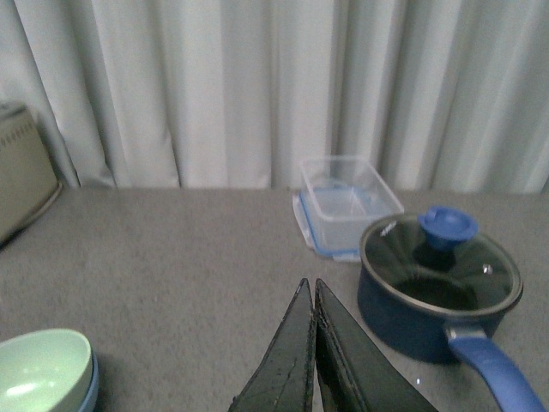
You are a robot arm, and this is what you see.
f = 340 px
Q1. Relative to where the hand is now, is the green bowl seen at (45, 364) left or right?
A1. Left.

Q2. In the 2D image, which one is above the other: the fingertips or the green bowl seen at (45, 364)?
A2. The fingertips.

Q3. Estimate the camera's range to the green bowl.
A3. 13.2 inches.

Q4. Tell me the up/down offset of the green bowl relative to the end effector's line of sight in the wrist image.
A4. 9.1 inches down.

